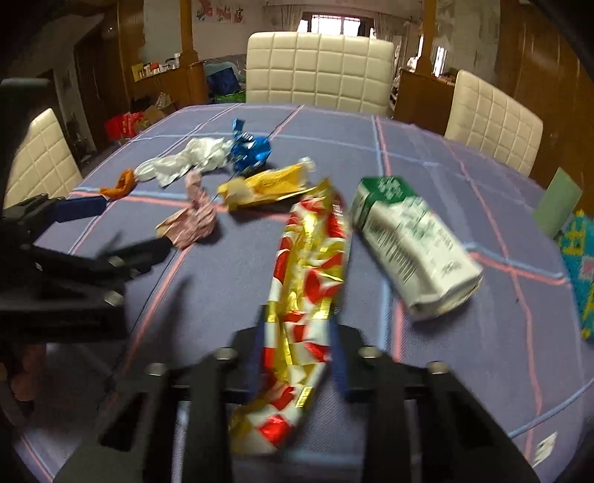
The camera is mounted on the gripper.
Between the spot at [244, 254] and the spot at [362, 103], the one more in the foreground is the spot at [244, 254].
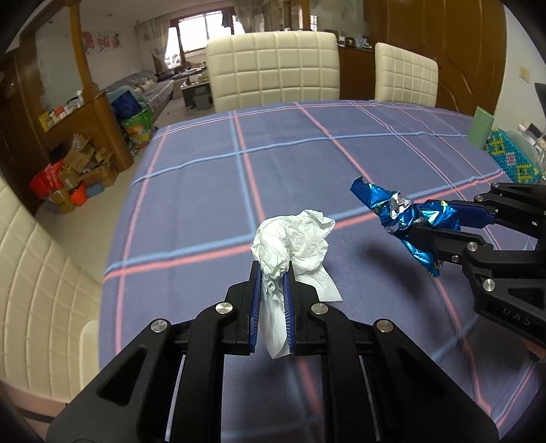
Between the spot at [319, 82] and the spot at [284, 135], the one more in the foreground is the spot at [284, 135].
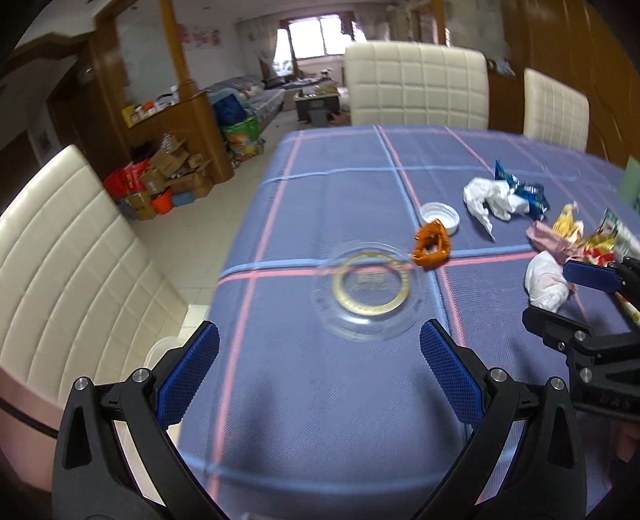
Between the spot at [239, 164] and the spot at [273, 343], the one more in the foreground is the spot at [273, 343].
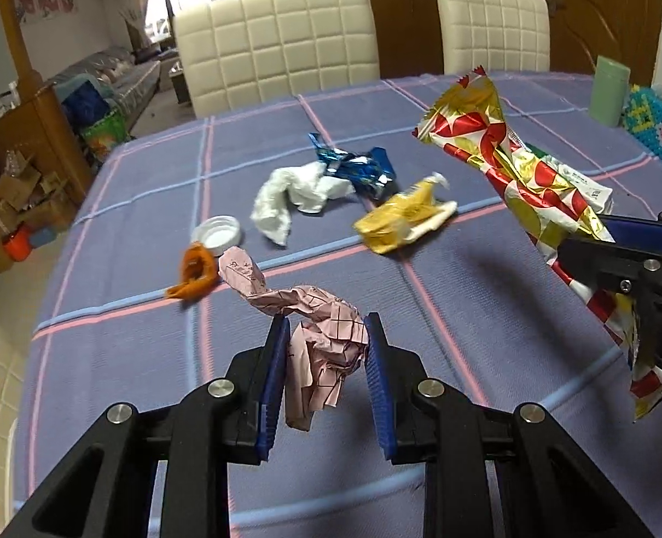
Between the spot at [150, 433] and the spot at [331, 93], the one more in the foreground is the spot at [150, 433].
